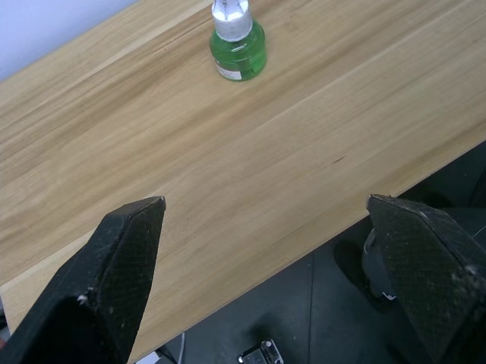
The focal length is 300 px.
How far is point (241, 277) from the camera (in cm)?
21.8
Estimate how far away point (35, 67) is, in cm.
30.4
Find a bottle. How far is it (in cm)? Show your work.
Location: (237, 43)
Opposite edges: (210, 40), (264, 40)
Span in the image = 264 - 210 = 54 px
Actual span: about 4.2 cm
Distance = focal length * actual span / span in the image = 300 * 4.2 / 54 = 23.3 cm
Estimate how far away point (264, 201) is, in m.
0.23
